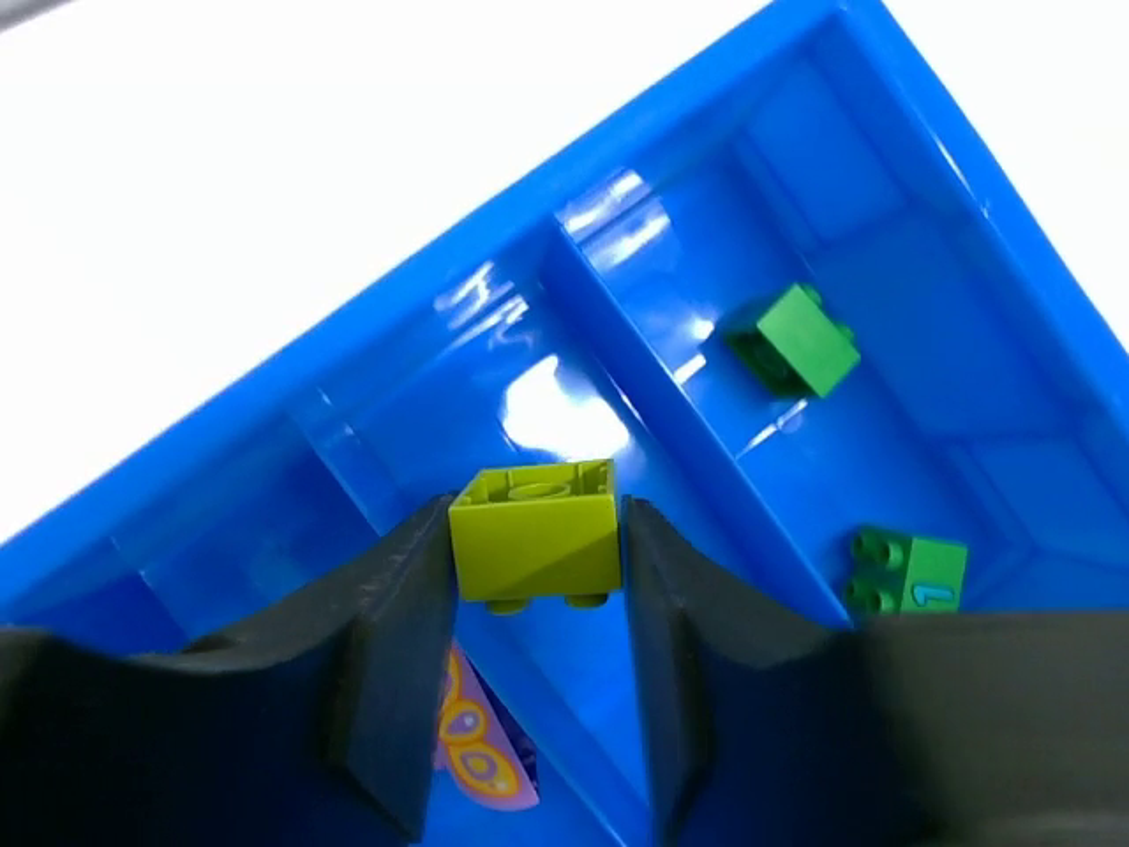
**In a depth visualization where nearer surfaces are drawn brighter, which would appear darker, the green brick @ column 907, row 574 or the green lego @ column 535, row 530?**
The green brick

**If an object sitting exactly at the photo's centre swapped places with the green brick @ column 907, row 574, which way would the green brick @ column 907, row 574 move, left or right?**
Left

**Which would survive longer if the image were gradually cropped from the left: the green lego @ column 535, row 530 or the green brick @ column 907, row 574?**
The green brick

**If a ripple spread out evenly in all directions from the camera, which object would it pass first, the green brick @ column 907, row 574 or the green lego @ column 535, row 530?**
The green lego

